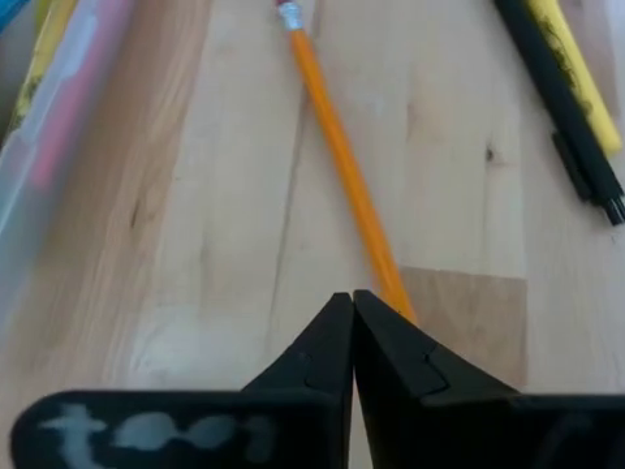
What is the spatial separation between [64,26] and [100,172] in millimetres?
57

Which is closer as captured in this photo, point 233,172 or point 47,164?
point 47,164

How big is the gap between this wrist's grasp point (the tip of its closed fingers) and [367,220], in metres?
0.051

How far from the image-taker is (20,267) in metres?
0.138

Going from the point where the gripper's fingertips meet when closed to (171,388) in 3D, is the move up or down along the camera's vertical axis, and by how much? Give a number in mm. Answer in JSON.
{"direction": "down", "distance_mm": 30}

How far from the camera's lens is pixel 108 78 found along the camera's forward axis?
0.170m

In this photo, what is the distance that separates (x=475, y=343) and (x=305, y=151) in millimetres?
93

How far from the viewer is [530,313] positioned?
0.486 feet

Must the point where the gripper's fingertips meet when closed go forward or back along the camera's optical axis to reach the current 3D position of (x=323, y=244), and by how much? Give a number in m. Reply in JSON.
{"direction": "forward", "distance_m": 0.044}

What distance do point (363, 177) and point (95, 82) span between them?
106 mm

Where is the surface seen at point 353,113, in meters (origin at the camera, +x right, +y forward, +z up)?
(0.016, 0.170, 0.048)

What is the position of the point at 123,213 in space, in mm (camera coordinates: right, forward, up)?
(-69, 153, 8)

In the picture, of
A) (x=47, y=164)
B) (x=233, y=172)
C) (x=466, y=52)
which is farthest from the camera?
(x=466, y=52)

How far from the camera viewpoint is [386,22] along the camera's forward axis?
0.184m

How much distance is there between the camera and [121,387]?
0.136m

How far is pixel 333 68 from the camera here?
0.577ft

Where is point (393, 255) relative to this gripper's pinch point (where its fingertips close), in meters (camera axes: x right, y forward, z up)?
(0.018, 0.043, 0.013)

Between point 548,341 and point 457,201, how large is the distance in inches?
2.33

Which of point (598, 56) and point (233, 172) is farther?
point (598, 56)

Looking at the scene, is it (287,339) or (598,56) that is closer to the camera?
(287,339)

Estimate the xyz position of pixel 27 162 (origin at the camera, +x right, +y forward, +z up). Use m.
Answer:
(-0.085, 0.126, 0.022)

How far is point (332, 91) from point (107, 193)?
95 mm

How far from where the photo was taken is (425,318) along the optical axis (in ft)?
0.480

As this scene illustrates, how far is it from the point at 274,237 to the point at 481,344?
0.082 m

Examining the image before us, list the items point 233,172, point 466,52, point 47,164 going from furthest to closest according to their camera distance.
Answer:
point 466,52, point 233,172, point 47,164

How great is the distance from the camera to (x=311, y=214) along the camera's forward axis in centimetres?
15.6

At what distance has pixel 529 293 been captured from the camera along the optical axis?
0.150m
